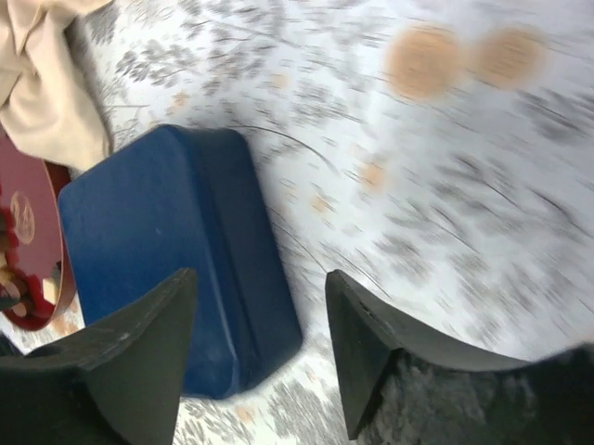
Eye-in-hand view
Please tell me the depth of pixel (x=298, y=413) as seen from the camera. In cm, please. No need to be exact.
31 cm.
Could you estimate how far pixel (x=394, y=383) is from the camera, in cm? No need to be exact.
8 cm.
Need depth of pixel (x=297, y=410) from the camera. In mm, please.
310 mm.
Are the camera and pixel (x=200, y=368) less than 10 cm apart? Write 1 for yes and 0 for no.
0
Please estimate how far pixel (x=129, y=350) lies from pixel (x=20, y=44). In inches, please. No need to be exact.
17 in.
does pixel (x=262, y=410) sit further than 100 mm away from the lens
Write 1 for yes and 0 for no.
1
